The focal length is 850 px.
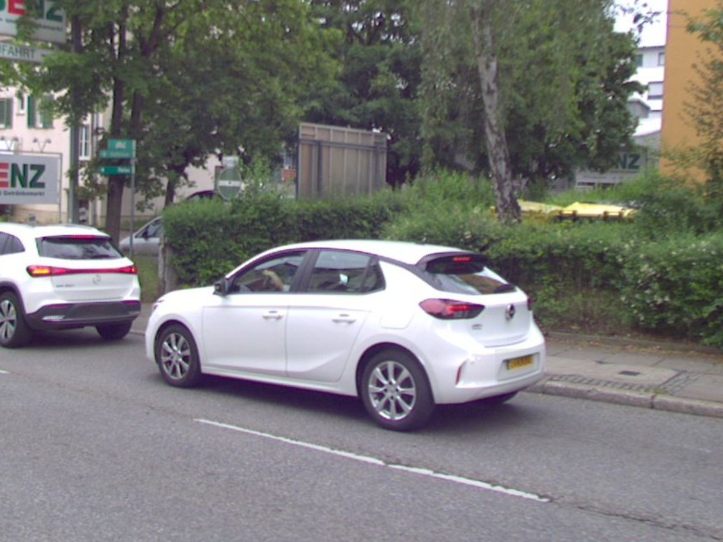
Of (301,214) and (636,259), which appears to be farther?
(301,214)

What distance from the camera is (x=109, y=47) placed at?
1749 cm

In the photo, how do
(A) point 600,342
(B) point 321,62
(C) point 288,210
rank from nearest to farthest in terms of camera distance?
1. (A) point 600,342
2. (C) point 288,210
3. (B) point 321,62

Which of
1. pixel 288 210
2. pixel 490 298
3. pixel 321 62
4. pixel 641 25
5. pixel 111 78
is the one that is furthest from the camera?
pixel 321 62

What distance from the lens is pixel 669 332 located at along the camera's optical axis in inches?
395

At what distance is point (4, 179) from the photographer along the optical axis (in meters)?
31.4

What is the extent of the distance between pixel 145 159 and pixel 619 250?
11.1m

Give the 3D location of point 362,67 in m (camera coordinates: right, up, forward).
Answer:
(0.01, 5.67, 24.12)

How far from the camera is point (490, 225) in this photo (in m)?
11.2

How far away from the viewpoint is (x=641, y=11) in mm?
10327

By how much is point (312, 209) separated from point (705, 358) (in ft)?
32.0

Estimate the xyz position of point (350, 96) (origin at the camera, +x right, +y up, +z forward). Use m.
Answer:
(-0.31, 4.83, 23.90)

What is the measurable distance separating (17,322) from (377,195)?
11.1m

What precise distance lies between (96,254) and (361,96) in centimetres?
1679

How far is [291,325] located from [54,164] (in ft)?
94.8

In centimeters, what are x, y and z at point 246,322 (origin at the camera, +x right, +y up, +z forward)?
(-104, -45, 754)

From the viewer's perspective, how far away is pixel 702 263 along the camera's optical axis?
9502 millimetres

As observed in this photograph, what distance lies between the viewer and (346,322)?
6.90 m

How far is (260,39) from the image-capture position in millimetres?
21658

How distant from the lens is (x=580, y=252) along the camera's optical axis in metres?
10.6

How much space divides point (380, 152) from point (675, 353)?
46.9 ft

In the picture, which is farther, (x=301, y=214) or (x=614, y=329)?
(x=301, y=214)

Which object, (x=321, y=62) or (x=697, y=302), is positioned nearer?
(x=697, y=302)
